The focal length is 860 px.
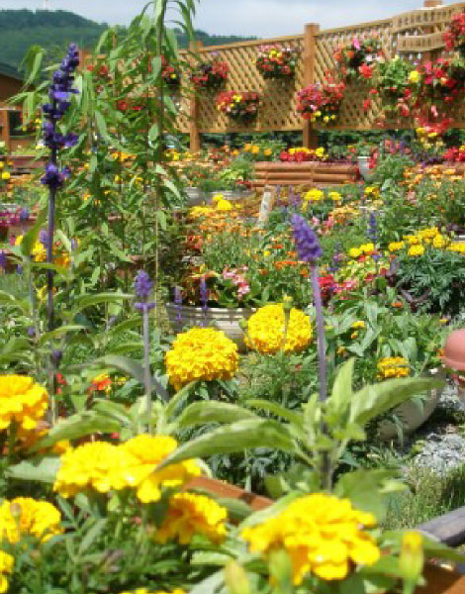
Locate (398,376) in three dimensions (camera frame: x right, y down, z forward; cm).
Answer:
(61, 29, 316)

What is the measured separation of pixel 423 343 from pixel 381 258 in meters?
1.66

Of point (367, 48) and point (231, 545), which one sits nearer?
point (231, 545)

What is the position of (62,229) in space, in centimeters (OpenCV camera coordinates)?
(-77, -31, 390)

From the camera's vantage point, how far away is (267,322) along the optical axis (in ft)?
9.47

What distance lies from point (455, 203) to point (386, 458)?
3626 millimetres

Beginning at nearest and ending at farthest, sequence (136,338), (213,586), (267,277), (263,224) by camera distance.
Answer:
(213,586), (136,338), (267,277), (263,224)

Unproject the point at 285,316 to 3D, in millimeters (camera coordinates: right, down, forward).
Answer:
(168, 61, 2723)

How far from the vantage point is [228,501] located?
3.69 ft

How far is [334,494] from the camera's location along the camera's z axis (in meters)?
1.04

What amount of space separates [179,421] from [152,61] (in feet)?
9.90

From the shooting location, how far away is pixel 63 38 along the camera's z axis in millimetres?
3791

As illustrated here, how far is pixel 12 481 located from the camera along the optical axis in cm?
126

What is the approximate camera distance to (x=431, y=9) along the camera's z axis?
10188mm

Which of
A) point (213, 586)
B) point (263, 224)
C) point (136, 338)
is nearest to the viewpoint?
point (213, 586)

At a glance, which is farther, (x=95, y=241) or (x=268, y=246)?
(x=268, y=246)

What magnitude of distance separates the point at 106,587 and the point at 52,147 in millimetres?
1056

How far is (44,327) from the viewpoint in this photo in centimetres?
261

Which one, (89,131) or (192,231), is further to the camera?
(192,231)

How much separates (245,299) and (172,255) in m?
0.58

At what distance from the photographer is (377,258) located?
4.65 metres

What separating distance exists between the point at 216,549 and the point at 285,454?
159 cm

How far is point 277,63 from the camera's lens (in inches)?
480
